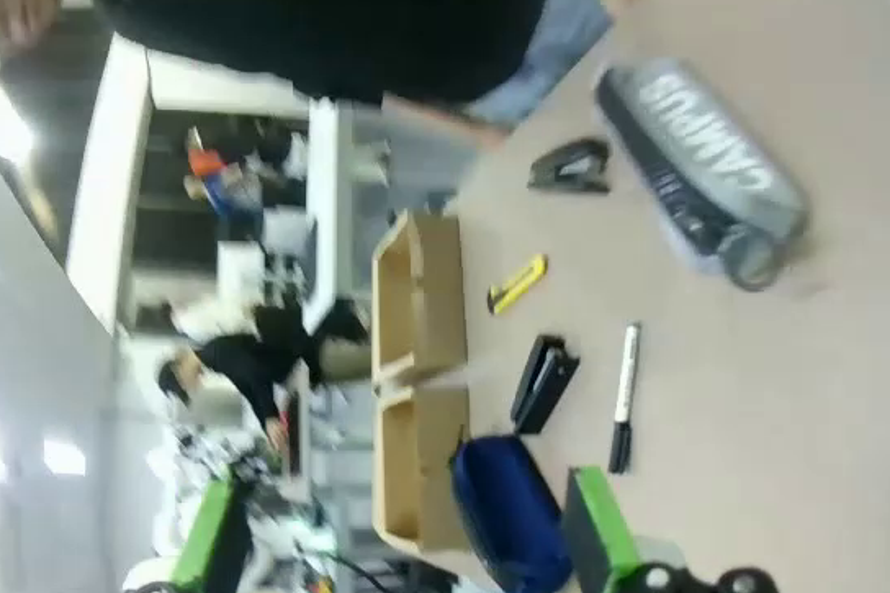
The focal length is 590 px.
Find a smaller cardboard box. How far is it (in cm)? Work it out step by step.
Position in the image: (424, 421)
Edge pixels: (420, 389), (420, 551)
Span in the image = 551 - 389 = 162 px
Actual span ≈ 23.2 cm
Depth = focal length · actual span / span in the image = 590 · 23.2 / 162 = 84.5 cm
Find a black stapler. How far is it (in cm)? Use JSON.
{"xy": [552, 367], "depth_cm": 60.5}
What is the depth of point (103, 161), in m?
5.033
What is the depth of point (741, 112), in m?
0.368
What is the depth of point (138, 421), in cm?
522.1
